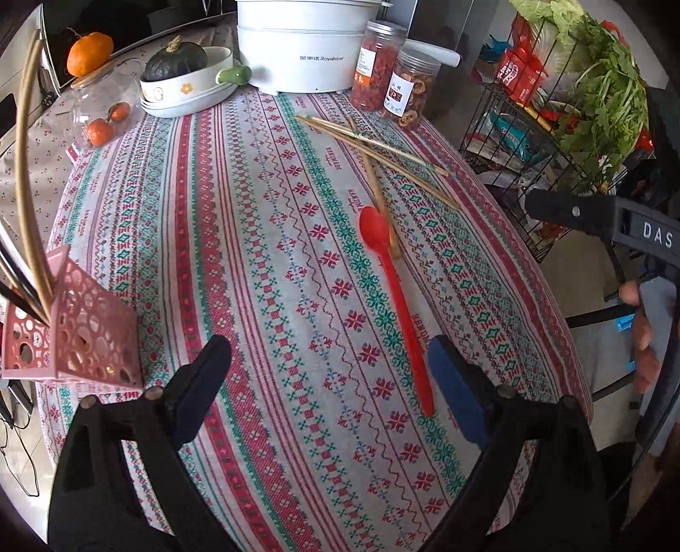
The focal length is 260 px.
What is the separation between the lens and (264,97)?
1.114 feet

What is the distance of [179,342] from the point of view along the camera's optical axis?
17.3 cm

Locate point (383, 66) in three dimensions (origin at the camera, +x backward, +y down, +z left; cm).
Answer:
(-27.9, -27.9, -7.6)

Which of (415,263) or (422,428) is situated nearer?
(422,428)

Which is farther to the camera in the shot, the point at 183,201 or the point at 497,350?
the point at 183,201

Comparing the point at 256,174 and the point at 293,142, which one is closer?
the point at 256,174

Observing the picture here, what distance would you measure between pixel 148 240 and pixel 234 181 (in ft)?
0.350

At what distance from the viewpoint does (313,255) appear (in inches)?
8.71

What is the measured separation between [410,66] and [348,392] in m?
0.362

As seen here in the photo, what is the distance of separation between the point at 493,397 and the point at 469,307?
16.8cm

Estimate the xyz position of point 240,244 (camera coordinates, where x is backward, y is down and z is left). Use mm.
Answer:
(-219, -20, 77)

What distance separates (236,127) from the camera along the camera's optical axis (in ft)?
0.970

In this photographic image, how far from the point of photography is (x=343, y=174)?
0.275m

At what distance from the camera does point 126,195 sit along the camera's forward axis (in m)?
0.226

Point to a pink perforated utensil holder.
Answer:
(81, 331)

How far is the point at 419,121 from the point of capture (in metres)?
0.357

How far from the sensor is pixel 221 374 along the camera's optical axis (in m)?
0.095

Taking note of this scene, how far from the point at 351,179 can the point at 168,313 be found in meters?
0.222

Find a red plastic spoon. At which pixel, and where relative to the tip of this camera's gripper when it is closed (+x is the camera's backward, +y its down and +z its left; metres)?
[398,297], offset (-0.076, -0.010, -0.057)
